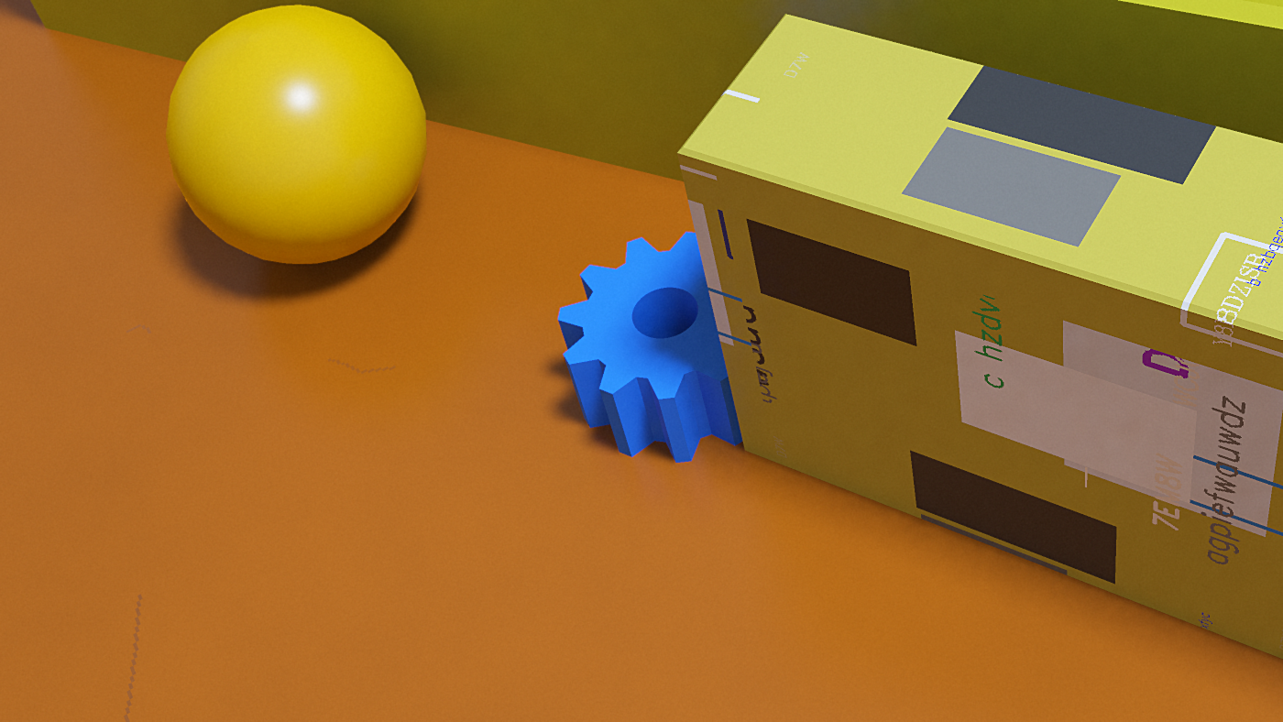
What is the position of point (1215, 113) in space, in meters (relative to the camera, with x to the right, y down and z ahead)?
(0.103, -0.044, 0.333)

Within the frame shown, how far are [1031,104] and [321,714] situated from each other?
171mm

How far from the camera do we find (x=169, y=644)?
1.200 feet

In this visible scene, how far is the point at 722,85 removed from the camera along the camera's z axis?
1.281ft

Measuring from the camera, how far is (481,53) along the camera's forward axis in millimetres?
421

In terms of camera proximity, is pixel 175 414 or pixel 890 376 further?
pixel 175 414

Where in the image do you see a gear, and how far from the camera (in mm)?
[643,366], 362 mm

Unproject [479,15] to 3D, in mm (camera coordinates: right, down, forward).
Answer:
(-36, -76, 411)

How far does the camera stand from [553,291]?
408mm

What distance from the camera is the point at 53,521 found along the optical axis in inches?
15.40

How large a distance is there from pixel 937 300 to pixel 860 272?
1.4 cm

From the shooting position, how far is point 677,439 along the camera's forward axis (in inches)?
14.40

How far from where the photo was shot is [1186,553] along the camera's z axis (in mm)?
313

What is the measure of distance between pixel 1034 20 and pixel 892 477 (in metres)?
0.087

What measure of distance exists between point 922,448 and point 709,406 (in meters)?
0.050

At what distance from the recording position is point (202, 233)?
0.440 m

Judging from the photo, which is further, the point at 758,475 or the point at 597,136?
the point at 597,136

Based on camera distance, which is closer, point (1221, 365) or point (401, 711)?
point (1221, 365)
